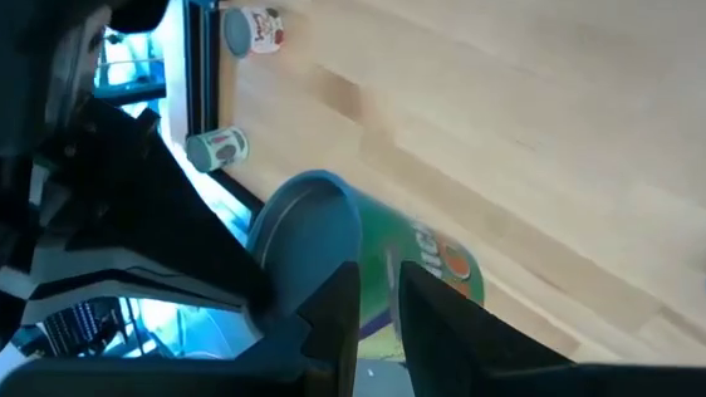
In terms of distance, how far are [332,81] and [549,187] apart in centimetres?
29.5

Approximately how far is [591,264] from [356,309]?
40.3 centimetres

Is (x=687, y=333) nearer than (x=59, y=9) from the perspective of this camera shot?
No

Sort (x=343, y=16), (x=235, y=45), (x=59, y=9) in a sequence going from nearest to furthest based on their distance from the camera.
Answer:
(x=59, y=9) < (x=343, y=16) < (x=235, y=45)

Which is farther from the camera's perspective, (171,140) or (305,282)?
(171,140)

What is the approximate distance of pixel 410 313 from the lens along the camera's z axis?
0.299 feet

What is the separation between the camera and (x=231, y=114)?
71.4cm

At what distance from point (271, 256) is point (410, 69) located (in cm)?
35.1

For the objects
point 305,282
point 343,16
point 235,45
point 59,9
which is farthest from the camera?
point 235,45

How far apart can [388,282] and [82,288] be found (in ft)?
0.36

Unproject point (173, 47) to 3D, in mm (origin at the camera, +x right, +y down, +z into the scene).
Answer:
(-325, -275, 728)

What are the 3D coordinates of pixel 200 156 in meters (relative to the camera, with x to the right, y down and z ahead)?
(-0.256, -0.070, 0.672)

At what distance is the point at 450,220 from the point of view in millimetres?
495

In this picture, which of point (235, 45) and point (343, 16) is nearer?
point (343, 16)

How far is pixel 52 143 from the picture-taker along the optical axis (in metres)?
0.11

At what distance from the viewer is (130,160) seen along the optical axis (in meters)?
0.13

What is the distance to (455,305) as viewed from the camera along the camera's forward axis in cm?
7.8

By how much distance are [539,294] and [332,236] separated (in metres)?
0.38

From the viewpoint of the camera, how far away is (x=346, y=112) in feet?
1.78

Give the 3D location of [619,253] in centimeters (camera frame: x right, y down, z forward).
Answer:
(25.0, 5.1, 38.5)

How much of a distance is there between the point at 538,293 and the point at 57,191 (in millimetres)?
461

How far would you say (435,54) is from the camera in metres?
0.43

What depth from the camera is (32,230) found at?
129 mm
